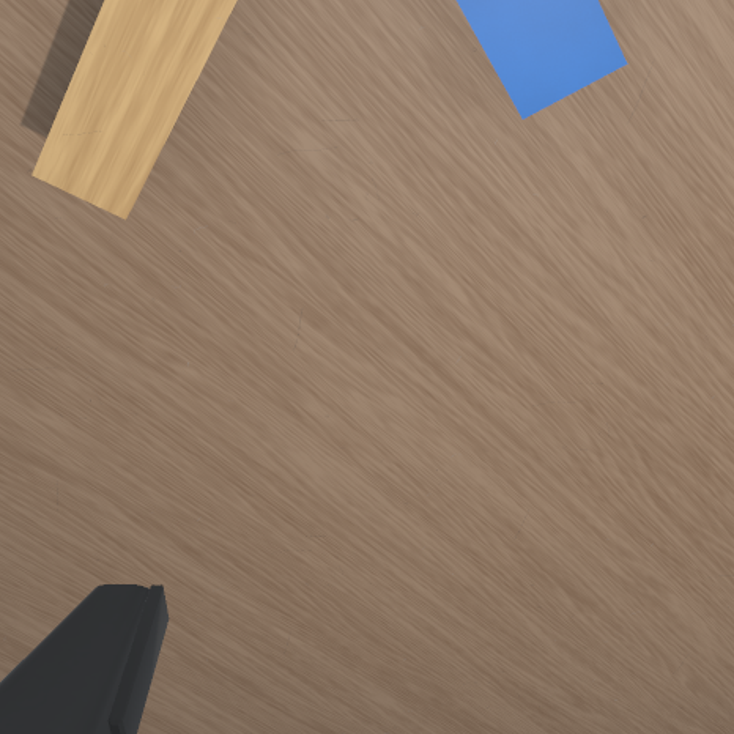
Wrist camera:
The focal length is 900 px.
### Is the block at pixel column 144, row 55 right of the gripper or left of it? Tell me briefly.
Pretty sure it's left.

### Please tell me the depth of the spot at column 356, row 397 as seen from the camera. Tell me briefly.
Roughly 52.4 cm from the viewpoint.

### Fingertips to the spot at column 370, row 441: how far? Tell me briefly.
Roughly 44.2 cm.

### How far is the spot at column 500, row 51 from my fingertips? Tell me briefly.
Roughly 29.7 cm.

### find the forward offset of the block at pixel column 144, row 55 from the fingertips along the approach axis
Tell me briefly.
28.3 cm or so.

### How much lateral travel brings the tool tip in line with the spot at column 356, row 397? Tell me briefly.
For the spot at column 356, row 397: 3.0 cm left.

